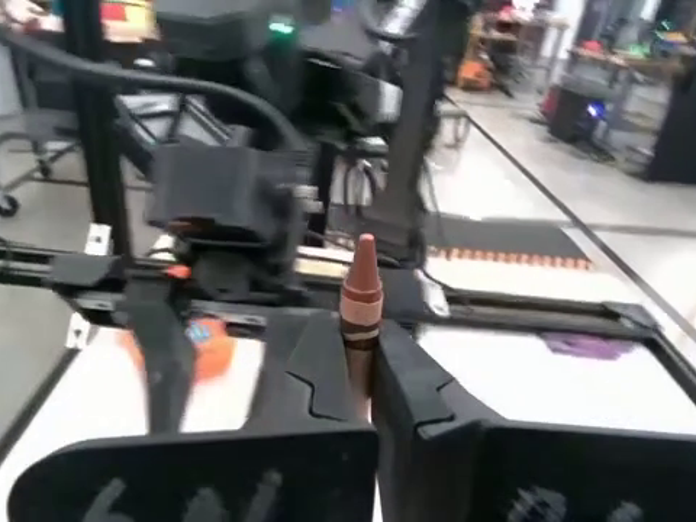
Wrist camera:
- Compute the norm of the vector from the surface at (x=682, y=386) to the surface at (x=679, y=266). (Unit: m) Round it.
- The 3D distance between the surface at (x=682, y=386) and the surface at (x=679, y=266) comes to 2.84 m.
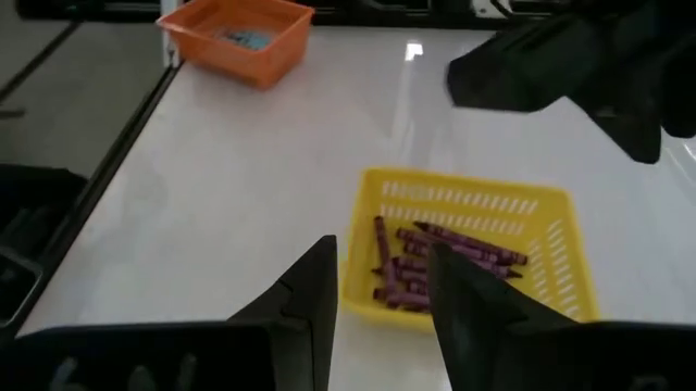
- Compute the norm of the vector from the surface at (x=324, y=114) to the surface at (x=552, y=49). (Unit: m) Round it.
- The 3D distance between the surface at (x=324, y=114) and the surface at (x=552, y=49) comes to 0.27 m.
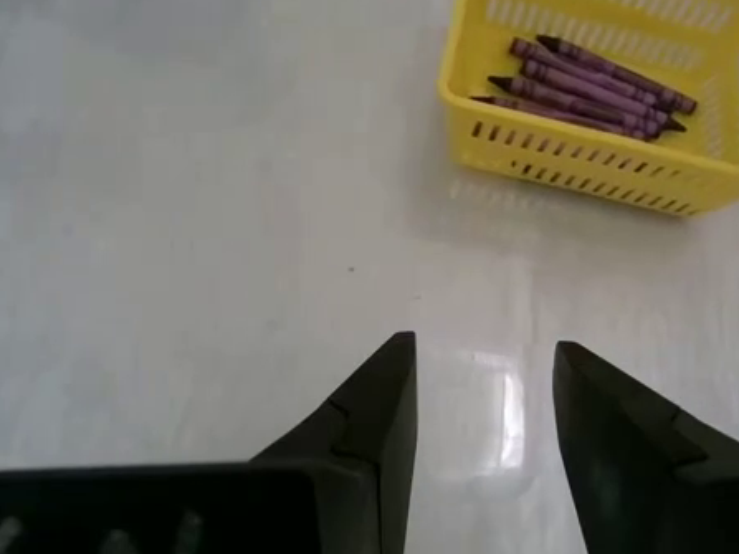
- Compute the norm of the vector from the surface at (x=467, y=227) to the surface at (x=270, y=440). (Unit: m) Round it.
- The 3D distance between the surface at (x=467, y=227) and the surface at (x=270, y=440) comes to 0.12 m.
